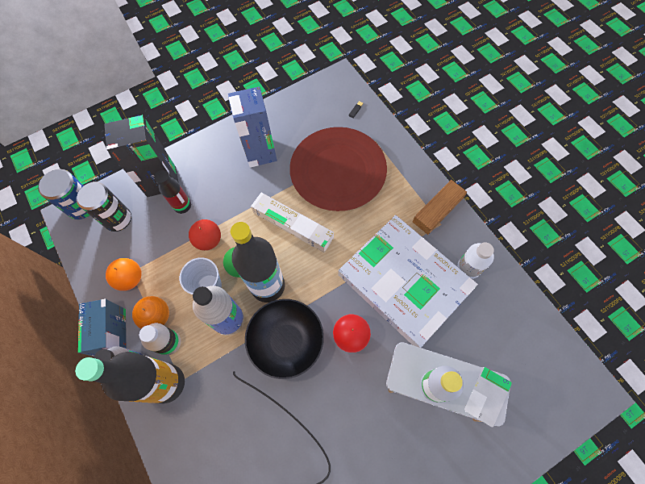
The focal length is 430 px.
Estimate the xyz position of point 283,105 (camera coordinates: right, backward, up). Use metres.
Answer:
(-0.102, -1.118, 0.355)

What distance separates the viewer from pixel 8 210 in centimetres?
176.1

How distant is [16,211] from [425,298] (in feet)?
5.648

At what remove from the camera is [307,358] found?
0.861m

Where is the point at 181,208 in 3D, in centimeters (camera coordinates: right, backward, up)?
(-32.4, -98.5, 7.7)

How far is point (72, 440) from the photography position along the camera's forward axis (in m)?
0.844

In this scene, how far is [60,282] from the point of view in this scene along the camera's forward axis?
1193 mm

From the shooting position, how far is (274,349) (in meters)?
0.882

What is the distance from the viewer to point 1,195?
178.8 centimetres

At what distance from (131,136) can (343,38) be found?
1.521m

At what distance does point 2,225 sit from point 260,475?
1.584 meters

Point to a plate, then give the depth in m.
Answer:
(338, 168), 1.038 m

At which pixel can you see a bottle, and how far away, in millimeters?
(160, 339), 810 millimeters

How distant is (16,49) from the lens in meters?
1.586

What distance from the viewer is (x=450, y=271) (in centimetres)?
90.4

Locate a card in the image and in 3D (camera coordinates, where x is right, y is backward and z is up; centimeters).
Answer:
[488,397], at (29.0, -75.2, -27.1)

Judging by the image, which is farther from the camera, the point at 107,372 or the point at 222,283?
the point at 222,283

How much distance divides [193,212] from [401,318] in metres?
0.533

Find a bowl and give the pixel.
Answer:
[284, 339]

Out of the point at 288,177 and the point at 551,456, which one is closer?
the point at 551,456

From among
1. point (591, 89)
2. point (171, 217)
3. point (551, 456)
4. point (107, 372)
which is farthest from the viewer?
point (591, 89)
